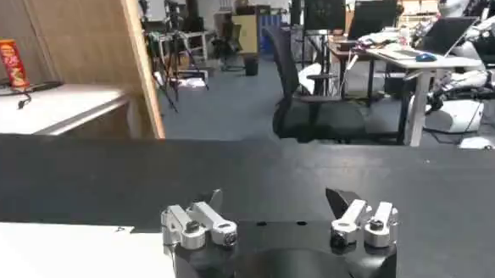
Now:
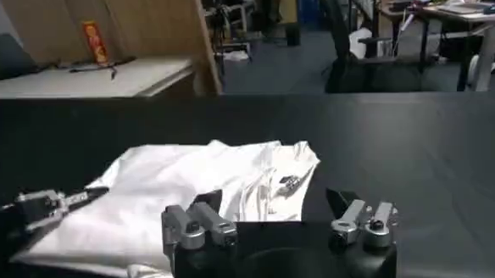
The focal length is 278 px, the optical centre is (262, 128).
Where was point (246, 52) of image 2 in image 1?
[203, 80]
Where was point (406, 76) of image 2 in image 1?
[350, 114]
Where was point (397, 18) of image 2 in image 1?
[343, 57]
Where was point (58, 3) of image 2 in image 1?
out of view
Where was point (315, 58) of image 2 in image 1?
[271, 89]
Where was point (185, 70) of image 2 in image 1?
[114, 102]
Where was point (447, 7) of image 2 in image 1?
[386, 51]
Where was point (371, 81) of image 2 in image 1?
[316, 119]
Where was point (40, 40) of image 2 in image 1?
out of view
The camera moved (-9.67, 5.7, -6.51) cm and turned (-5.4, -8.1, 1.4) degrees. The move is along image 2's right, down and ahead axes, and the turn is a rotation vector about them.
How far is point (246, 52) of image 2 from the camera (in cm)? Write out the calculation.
In image 1: (203, 80)
Lens distortion: small
Corrected for the turn = (203, 80) rotated by (5.4, 8.1, -1.4) degrees = (241, 55)
Disparity in x = 241 - 246 = -5 px, too small to triangulate
Depth ≈ 495.0 cm
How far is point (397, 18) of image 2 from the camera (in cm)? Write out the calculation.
In image 1: (343, 57)
Lens distortion: small
Corrected for the turn = (343, 57) rotated by (5.4, 8.1, -1.4) degrees = (389, 21)
Disparity in x = 389 - 397 = -8 px, too small to triangulate
Depth ≈ 209.8 cm
